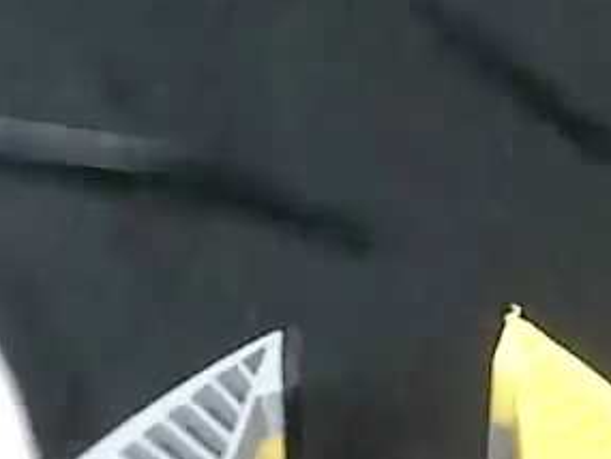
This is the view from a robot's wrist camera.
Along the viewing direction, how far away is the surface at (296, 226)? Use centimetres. That's 18.9 cm.
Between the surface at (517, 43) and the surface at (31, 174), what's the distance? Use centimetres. About 11.8 cm apart.
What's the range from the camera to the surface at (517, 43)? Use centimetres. The surface at (517, 43) sits about 22.9 cm away.
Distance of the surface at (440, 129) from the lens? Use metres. It's about 0.211 m away.
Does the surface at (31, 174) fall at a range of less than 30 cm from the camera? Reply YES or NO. YES.
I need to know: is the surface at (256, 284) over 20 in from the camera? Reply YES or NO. NO.
